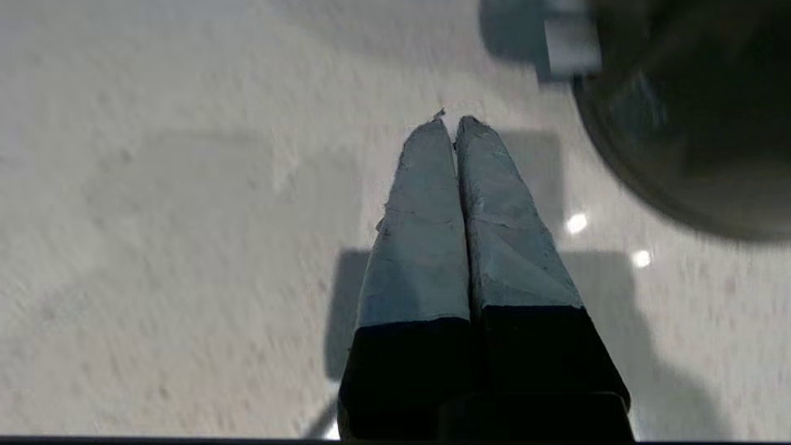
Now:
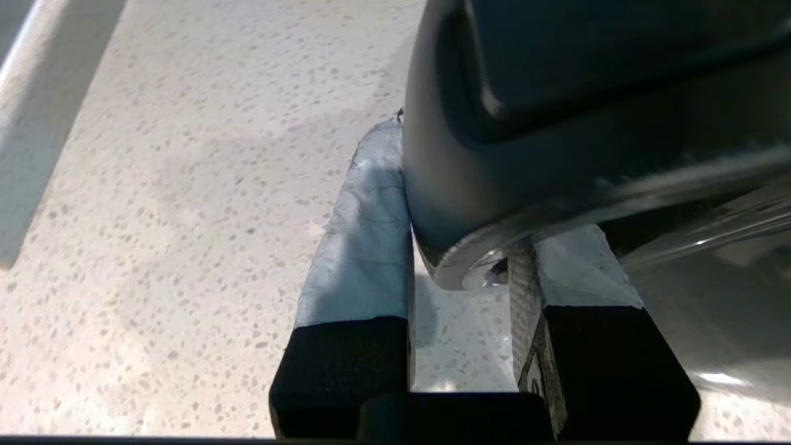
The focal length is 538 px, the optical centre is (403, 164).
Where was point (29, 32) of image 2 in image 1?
out of view
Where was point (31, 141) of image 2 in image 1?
out of view
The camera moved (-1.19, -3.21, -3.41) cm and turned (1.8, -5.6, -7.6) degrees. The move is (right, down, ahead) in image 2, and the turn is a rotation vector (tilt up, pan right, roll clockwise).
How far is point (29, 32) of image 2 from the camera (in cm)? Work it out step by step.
Same point in image 1: out of view, so can't triangulate
Depth ≈ 28.4 cm
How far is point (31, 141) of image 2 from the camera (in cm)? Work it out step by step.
Same point in image 1: out of view, so can't triangulate
Depth ≈ 28.1 cm
